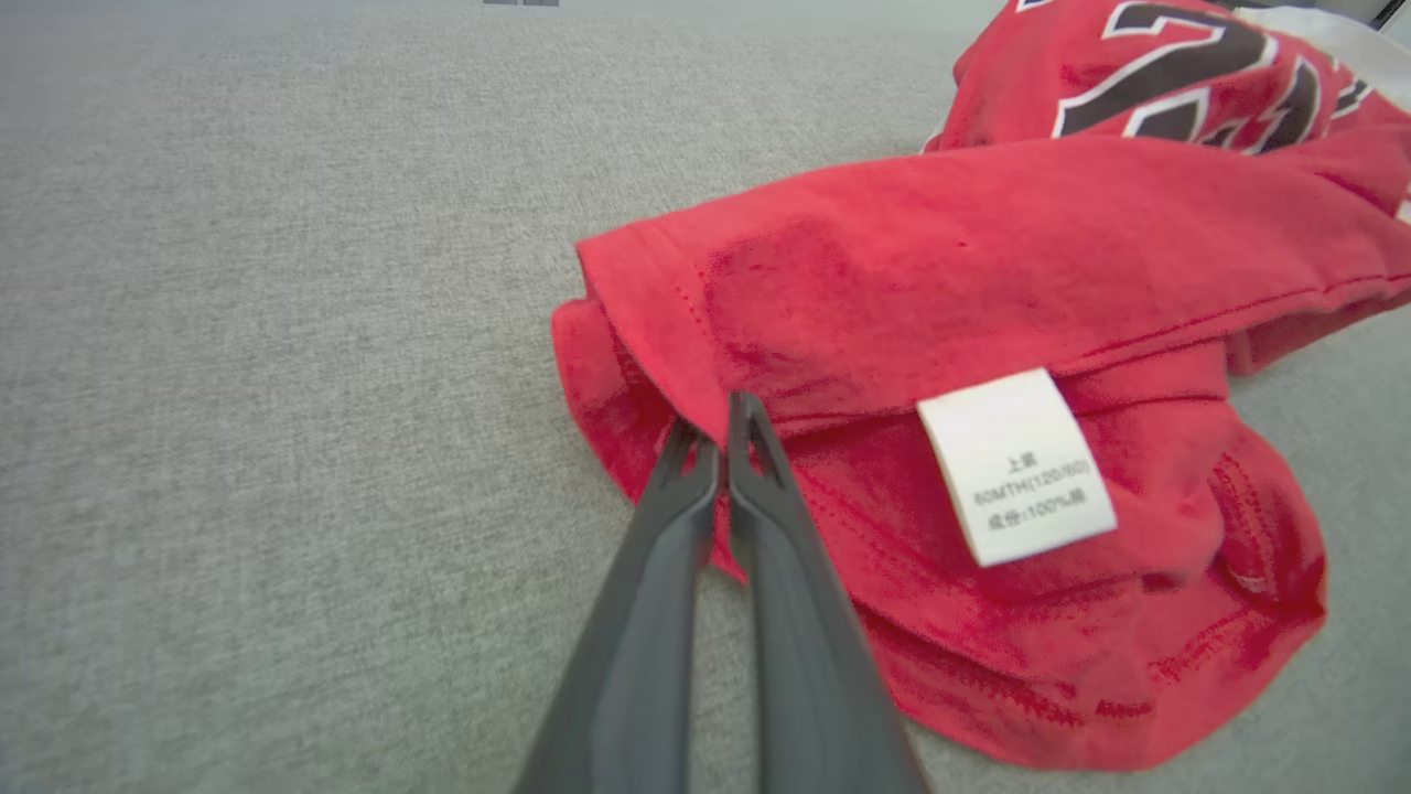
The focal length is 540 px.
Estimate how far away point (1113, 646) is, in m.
0.096
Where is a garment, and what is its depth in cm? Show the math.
Pixel: (993, 287)
Edge pixels: (587, 239), (1236, 416)
Span in the image = √((1236 - 587)² + (416 - 239)²) = 673 px
True span ≈ 14.2 cm
Depth = focal length × true span / span in the image = 540 × 14.2 / 673 = 11.4 cm
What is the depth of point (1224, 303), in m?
0.107
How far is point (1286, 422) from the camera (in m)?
0.184
